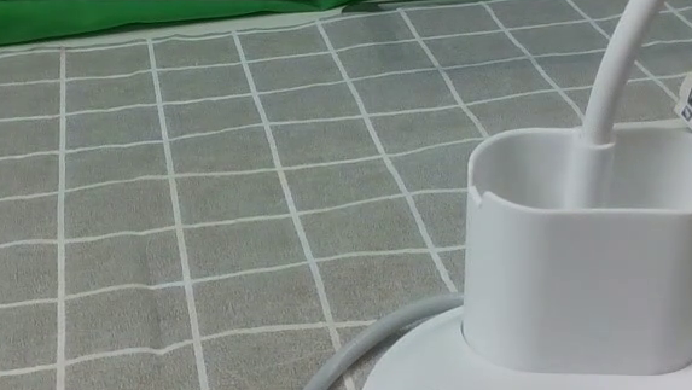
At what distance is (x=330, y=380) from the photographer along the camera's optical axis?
0.358 meters

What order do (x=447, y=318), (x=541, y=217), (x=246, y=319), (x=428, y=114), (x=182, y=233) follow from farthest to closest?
(x=428, y=114)
(x=182, y=233)
(x=246, y=319)
(x=447, y=318)
(x=541, y=217)

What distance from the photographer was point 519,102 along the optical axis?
0.532 metres

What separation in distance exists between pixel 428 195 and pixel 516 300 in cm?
15.6

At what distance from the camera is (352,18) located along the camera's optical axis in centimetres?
62.6

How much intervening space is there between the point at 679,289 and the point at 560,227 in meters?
0.040

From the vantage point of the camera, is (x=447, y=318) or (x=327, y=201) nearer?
(x=447, y=318)

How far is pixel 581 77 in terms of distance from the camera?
1.811 feet

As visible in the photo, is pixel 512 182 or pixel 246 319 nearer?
pixel 512 182

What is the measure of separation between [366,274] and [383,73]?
0.176 m

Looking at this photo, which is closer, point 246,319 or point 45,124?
point 246,319

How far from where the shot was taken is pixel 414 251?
16.80 inches

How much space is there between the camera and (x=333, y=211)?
452mm

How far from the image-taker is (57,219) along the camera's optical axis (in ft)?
1.488

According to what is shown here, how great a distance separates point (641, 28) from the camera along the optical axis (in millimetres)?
295

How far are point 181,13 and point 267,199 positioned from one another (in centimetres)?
20.9

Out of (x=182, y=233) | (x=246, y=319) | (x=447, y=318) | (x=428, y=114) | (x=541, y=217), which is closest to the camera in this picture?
(x=541, y=217)

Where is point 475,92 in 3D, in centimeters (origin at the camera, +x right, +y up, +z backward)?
(6.3, 5.0, -54.1)

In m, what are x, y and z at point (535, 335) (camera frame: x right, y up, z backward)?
(0.054, -0.040, -0.312)

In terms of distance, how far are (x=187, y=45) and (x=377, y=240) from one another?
0.220 metres

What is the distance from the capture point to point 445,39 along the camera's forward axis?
0.599 meters

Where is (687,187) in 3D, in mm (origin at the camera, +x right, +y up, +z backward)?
(96, 2, -315)

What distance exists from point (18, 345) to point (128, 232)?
7.7 cm
